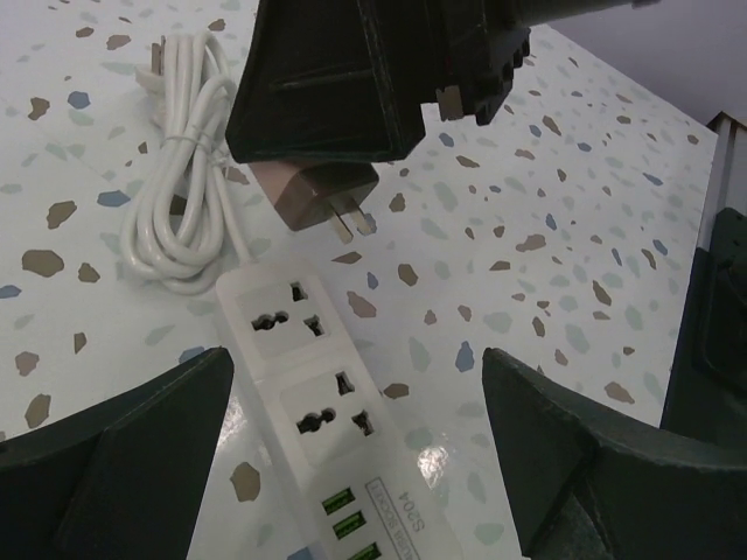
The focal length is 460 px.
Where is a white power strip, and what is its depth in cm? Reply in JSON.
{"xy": [362, 501], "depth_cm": 17.8}
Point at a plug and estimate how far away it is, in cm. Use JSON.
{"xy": [309, 191], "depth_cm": 16.6}
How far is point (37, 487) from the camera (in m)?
0.063
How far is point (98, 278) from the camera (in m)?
0.224
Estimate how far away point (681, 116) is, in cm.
51.5
